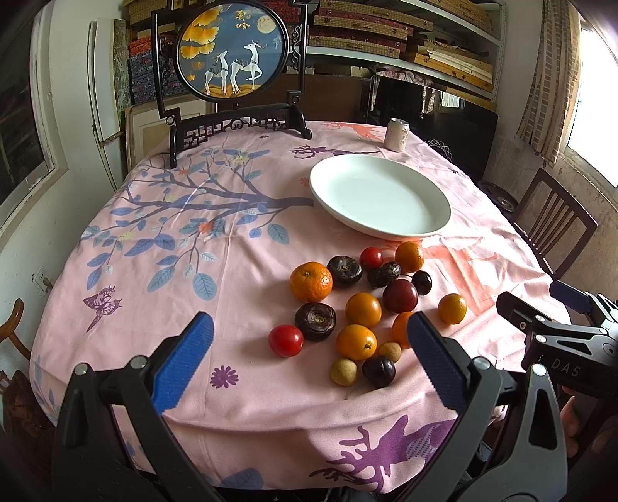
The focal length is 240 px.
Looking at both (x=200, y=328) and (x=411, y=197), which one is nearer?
(x=200, y=328)

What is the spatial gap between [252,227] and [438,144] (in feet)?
4.594

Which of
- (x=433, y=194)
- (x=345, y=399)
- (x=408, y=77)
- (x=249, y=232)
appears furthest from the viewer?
(x=408, y=77)

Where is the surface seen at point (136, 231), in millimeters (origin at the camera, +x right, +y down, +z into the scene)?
(-287, -22, 319)

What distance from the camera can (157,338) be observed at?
0.200 metres

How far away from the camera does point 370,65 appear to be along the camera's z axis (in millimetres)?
1124

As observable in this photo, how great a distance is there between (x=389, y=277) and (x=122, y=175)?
5.587 ft

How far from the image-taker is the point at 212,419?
147mm

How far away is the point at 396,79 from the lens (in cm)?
100.4

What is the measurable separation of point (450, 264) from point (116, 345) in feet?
1.479

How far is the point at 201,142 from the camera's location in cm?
55.0

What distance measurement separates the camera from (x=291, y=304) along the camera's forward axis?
0.252m

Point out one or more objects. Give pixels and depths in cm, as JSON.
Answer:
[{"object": "framed deer screen", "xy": [231, 50], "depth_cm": 41.8}]

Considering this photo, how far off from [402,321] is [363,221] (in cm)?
18.0

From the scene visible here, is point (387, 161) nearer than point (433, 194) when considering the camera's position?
No

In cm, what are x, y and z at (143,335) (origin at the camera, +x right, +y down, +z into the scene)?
(-18.0, 9.8, 19.9)

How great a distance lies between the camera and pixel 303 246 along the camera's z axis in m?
0.317

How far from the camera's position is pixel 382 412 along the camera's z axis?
0.144 meters
